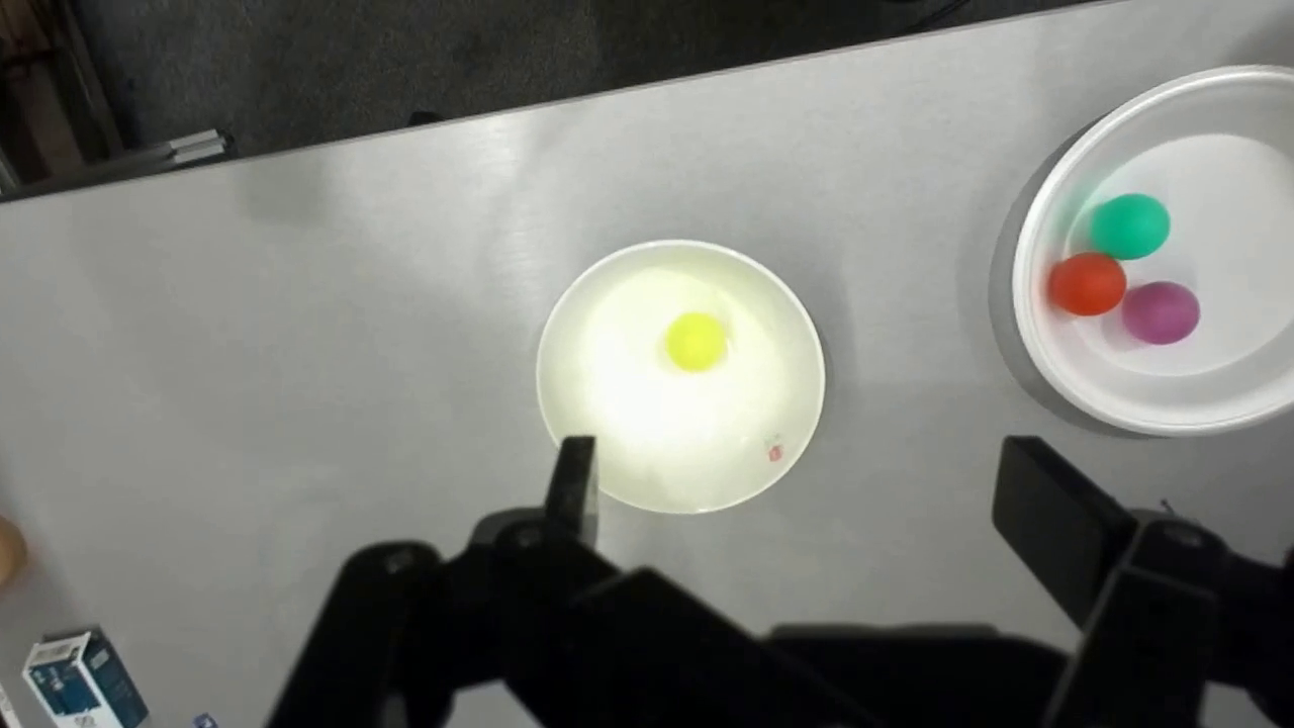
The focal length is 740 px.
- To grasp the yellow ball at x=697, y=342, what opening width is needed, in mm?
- Around 41 millimetres, I'd say.
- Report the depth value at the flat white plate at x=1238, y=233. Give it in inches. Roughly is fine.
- It's 18 inches away.
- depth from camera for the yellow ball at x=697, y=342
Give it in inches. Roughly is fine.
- About 19 inches.
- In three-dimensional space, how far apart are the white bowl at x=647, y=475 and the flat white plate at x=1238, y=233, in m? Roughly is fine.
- They're about 0.40 metres apart.
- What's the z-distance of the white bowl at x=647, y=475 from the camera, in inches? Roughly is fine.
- 20 inches from the camera.
